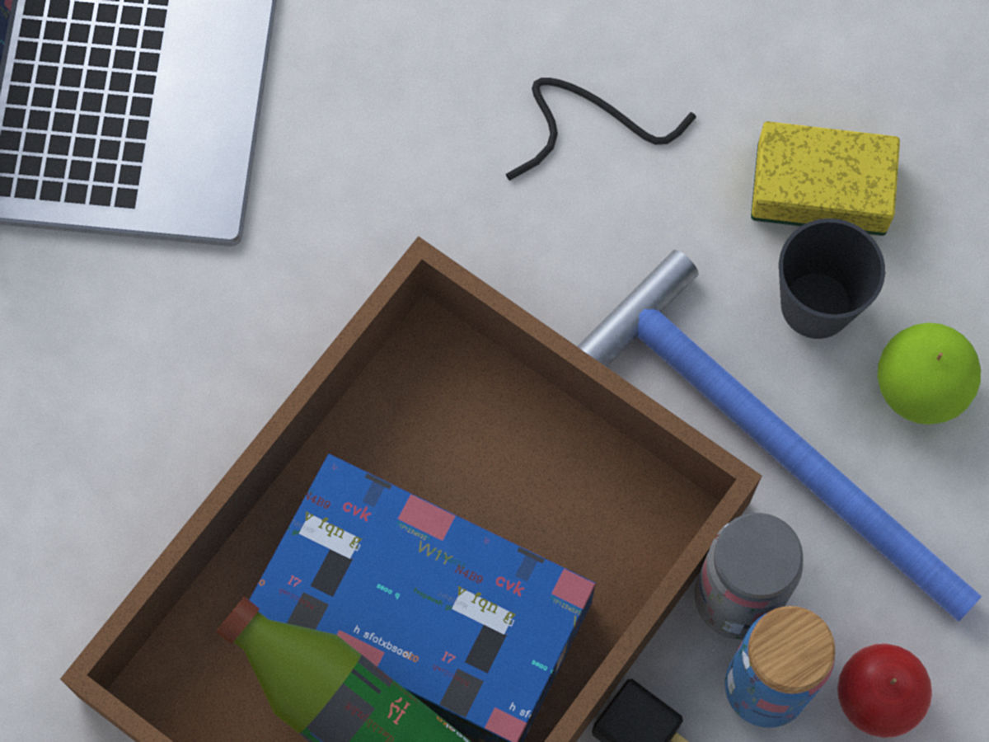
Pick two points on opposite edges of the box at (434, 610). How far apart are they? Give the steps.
Actual size ≈ 21.0 cm
Opposite edges: (284, 535), (557, 672)
Size in pixels = √((557 − 284)² + (672 − 535)²) = 305 px
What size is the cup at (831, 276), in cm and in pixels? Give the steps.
Actual size ≈ 8.7 cm
Opposite edges: (831, 218), (831, 335)
Size in pixels = 335 − 218 = 117 px
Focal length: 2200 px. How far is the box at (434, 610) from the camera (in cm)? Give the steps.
Depth = focal length × actual size ÷ size in pixels = 2200 × 21.0 ÷ 305 = 151.5 cm
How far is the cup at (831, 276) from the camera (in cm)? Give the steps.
Depth = focal length × actual size ÷ size in pixels = 2200 × 8.7 ÷ 117 = 163.6 cm
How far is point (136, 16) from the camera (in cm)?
171.0
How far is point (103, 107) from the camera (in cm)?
168.7
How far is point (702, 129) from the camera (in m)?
1.70
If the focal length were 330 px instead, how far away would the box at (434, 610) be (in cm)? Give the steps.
Depth = focal length × actual size ÷ size in pixels = 330 × 21.0 ÷ 305 = 22.7 cm
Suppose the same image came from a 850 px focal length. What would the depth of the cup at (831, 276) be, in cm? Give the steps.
Depth = focal length × actual size ÷ size in pixels = 850 × 8.7 ÷ 117 = 63.2 cm
